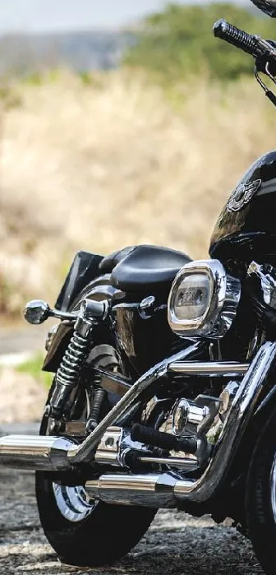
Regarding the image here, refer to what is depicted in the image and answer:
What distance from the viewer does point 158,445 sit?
827 centimetres

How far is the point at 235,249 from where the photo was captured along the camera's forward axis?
27.0ft

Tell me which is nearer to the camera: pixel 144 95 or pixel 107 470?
pixel 107 470

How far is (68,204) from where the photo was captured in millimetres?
42635

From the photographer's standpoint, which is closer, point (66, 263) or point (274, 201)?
point (274, 201)

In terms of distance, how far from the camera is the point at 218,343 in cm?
833

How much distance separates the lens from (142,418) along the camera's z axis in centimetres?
865

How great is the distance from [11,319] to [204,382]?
2128 cm

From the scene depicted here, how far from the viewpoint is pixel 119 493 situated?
825cm

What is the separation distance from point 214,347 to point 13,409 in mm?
9862

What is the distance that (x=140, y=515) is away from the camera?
942 centimetres

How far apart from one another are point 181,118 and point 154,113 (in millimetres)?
691

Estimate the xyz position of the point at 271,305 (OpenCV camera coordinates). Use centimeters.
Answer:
(43, 6, 769)

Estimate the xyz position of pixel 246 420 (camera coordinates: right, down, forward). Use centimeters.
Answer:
(34, 41, 746)

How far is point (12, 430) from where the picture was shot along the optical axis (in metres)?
15.7

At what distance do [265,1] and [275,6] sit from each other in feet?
0.13

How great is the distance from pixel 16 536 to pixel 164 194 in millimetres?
37383

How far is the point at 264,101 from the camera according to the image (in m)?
55.0

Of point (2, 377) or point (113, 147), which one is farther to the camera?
point (113, 147)

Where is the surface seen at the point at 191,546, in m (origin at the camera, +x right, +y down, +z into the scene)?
(0.23, 1.11, 10.31)

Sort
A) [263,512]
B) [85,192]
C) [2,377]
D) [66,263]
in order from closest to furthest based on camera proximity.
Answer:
[263,512], [2,377], [66,263], [85,192]

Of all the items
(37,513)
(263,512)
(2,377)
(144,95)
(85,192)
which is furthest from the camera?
(144,95)

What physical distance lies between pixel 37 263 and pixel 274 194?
25001 millimetres
